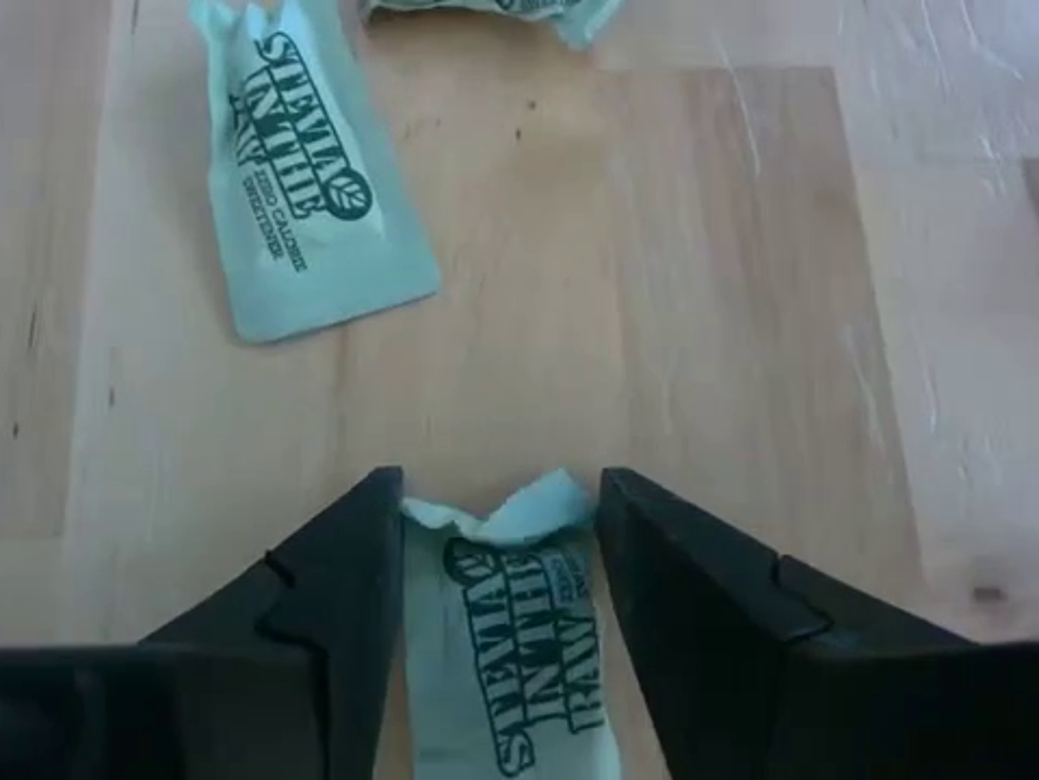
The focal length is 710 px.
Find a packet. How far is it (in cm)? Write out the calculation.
Position in the image: (327, 256)
Edges: (210, 176), (384, 132)
Span in the image = sqrt((384 - 210)**2 + (176 - 132)**2) = 179 px
Physical span ~ 2.9 cm
Depth = focal length * physical span / span in the image = 710 * 2.9 / 179 = 11.5 cm
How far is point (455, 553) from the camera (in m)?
0.10
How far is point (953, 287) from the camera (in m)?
0.11
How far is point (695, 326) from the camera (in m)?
0.11
